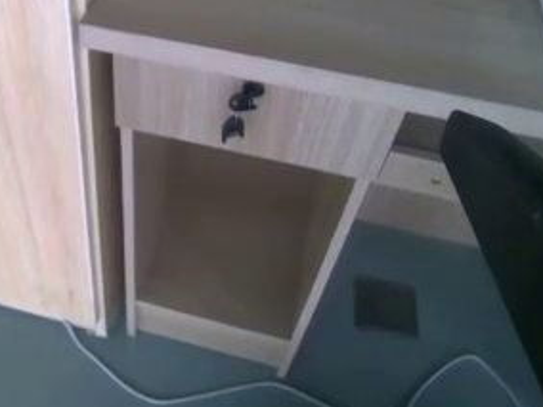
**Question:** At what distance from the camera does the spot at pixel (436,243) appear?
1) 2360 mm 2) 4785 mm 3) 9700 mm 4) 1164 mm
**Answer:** 4

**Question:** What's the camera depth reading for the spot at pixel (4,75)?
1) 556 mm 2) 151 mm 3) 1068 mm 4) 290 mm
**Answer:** 1

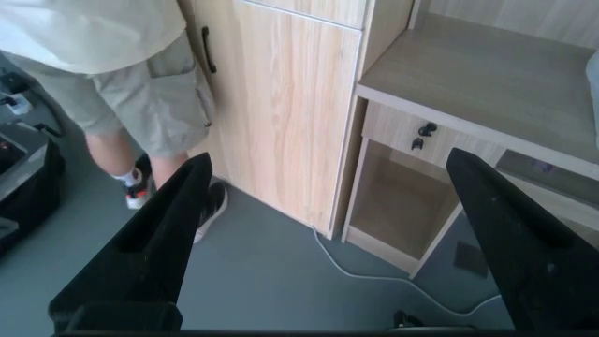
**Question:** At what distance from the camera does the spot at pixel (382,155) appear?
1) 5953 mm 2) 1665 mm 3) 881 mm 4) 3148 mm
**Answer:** 3

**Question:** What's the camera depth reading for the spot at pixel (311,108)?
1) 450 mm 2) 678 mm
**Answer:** 2

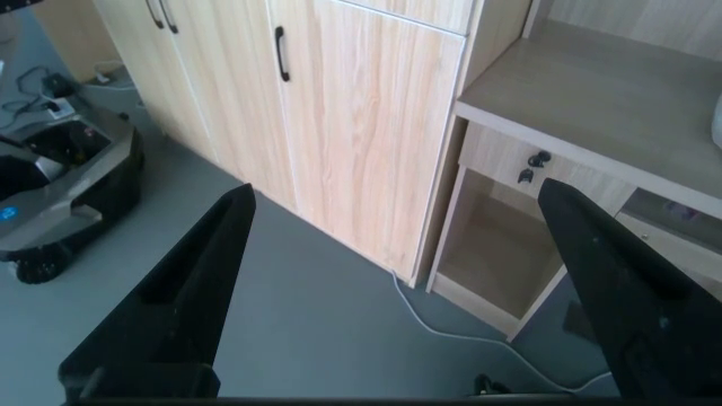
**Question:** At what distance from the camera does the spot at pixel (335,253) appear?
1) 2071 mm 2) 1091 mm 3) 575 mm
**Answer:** 2

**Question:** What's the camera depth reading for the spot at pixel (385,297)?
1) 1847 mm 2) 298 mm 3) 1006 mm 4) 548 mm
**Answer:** 3

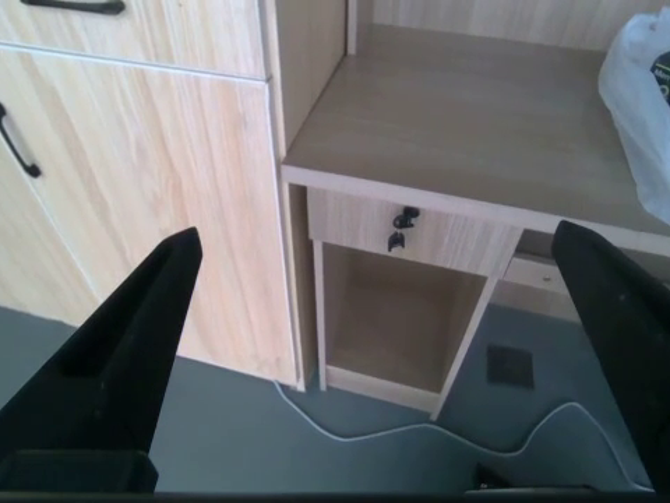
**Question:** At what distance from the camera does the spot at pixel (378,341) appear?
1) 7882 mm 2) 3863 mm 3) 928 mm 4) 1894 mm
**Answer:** 3

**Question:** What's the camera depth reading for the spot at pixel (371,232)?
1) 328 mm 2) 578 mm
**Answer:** 2

